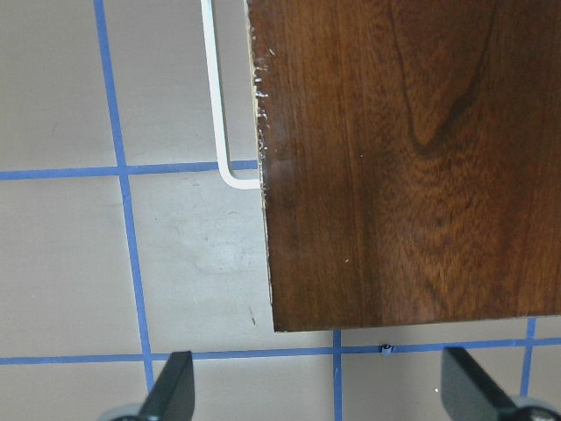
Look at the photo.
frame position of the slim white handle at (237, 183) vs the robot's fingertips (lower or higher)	higher
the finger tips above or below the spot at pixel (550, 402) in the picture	above
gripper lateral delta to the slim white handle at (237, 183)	2 inches left
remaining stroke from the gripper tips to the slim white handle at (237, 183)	6 inches
